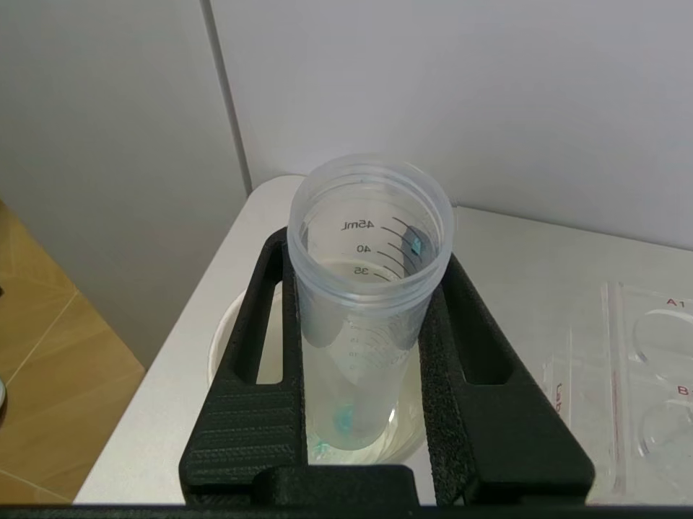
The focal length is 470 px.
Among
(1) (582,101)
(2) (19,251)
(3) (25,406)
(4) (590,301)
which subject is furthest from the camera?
(2) (19,251)

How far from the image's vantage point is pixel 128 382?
3.380 feet

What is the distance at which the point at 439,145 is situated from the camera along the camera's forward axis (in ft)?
0.95

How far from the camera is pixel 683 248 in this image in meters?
0.30

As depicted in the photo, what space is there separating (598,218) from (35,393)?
118.1 cm

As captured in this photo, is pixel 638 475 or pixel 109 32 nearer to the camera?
pixel 638 475

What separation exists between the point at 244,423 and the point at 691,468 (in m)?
0.24

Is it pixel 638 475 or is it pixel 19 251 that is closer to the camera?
pixel 638 475

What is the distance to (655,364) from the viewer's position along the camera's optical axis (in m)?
0.25

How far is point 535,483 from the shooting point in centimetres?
6.5

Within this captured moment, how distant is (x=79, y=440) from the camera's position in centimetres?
95.4

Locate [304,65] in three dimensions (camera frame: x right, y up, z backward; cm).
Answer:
(-2.5, 11.4, -27.1)

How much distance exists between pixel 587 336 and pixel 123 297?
2.257 feet

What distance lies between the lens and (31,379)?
1.04m

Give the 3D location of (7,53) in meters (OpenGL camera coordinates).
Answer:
(-0.285, 0.174, -0.368)

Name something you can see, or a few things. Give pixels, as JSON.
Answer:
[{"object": "emptied clear plastic test tube", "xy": [371, 237]}]

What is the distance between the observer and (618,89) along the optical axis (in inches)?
9.13

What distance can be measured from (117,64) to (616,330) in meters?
0.37
